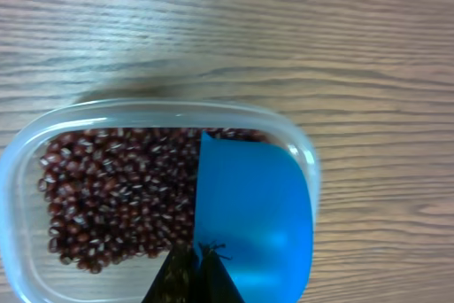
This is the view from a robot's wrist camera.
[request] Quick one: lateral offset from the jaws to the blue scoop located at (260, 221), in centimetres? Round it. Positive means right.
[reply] 2
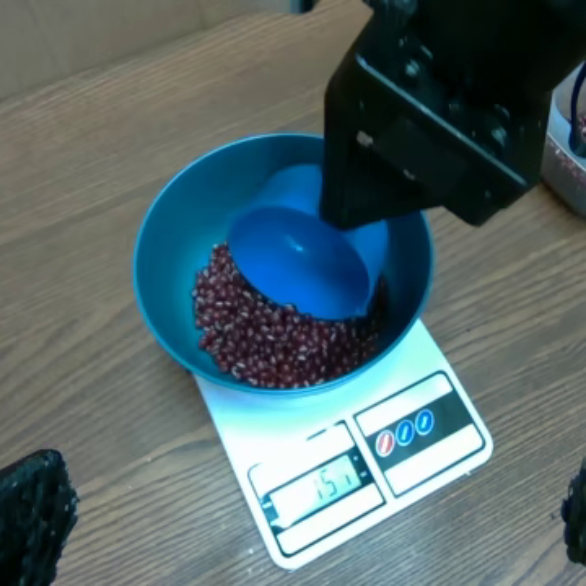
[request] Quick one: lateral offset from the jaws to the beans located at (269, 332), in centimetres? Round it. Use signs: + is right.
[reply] -4
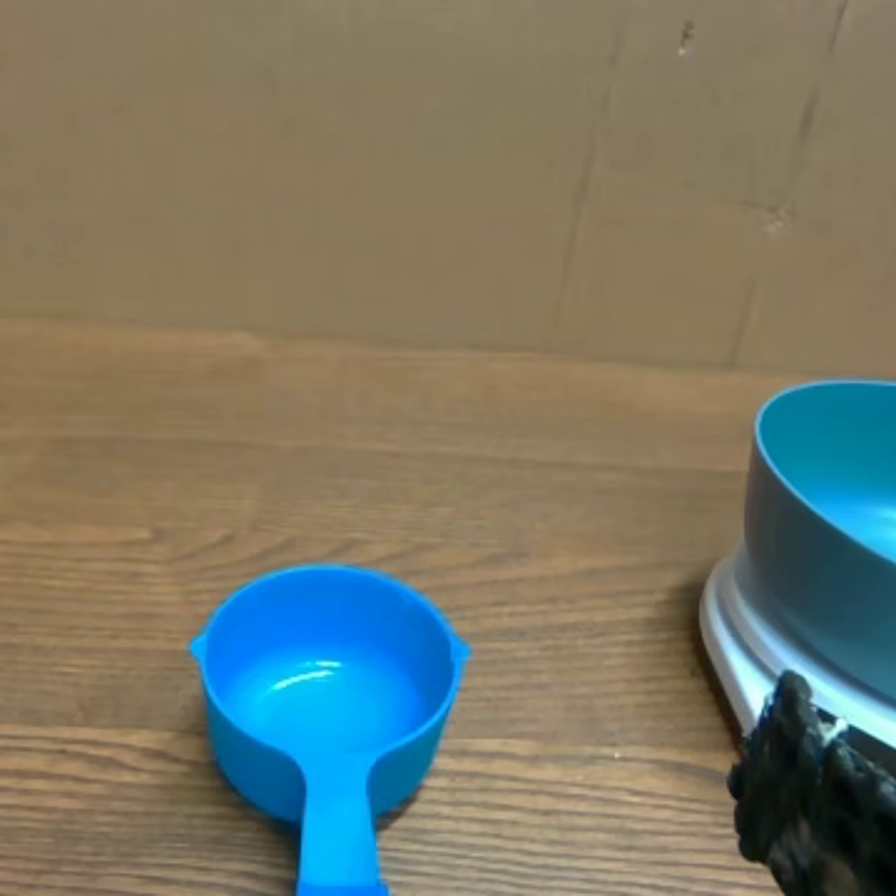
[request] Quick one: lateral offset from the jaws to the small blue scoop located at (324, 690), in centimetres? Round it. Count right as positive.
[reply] -2
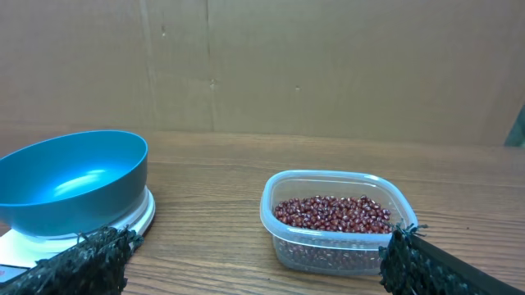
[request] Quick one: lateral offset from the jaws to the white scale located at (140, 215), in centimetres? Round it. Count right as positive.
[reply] -15
